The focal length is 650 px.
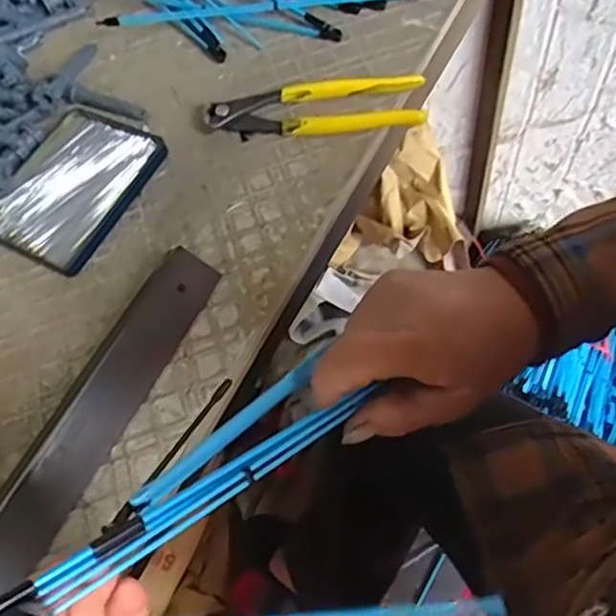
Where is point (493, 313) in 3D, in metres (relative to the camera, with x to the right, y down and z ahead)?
(0.088, 0.003, 0.311)

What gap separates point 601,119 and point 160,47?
0.598 meters

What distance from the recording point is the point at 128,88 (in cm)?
54.0

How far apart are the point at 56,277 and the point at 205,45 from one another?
236mm

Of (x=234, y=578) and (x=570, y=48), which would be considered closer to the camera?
(x=570, y=48)

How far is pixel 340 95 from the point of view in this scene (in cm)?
50.6

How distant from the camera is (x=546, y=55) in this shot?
836 millimetres

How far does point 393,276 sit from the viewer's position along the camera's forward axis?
0.317 meters

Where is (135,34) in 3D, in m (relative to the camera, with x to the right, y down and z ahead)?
(-0.150, -0.237, 0.566)

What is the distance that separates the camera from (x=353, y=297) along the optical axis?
101.6 centimetres

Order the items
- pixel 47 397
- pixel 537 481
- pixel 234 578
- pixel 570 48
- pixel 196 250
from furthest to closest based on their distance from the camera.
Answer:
pixel 234 578
pixel 570 48
pixel 537 481
pixel 196 250
pixel 47 397

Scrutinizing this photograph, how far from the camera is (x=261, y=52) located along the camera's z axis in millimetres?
545

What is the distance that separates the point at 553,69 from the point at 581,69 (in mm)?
38

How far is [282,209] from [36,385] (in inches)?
8.02

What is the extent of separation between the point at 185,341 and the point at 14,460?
125 mm

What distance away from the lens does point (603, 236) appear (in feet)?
1.107

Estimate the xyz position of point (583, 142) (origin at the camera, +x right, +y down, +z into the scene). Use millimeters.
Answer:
(385, -232, 909)

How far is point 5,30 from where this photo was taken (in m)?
0.573

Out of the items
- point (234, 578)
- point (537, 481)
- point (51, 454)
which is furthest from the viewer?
point (234, 578)

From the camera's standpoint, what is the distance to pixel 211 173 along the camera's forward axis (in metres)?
0.487

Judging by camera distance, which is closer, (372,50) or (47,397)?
(47,397)

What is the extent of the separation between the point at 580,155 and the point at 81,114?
0.704 metres

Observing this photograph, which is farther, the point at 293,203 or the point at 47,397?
the point at 293,203
